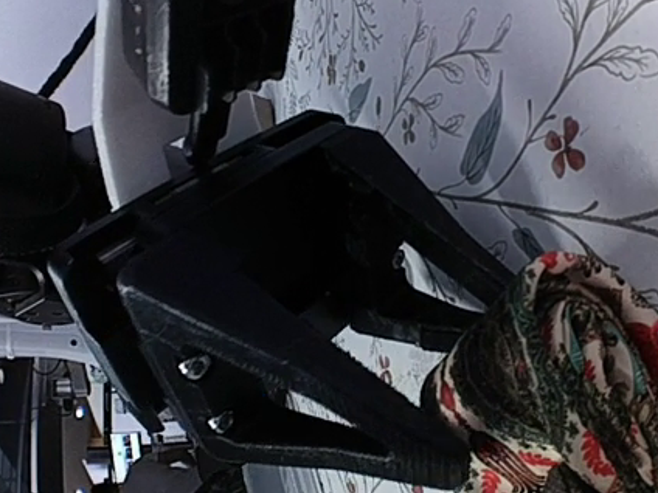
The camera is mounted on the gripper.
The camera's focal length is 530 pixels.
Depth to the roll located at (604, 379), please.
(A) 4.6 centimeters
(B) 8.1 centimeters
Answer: B
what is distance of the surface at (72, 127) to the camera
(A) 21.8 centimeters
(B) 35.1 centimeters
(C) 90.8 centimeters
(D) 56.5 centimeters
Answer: D
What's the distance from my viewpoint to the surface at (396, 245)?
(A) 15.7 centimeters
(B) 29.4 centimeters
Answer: A
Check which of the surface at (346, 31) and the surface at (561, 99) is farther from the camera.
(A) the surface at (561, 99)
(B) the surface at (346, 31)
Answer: B
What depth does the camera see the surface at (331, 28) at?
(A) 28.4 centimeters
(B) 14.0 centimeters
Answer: A
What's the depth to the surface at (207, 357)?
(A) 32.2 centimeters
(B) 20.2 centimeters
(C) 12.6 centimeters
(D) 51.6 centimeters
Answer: C
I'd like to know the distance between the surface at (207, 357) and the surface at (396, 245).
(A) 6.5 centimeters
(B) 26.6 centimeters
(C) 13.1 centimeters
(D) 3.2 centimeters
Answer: A
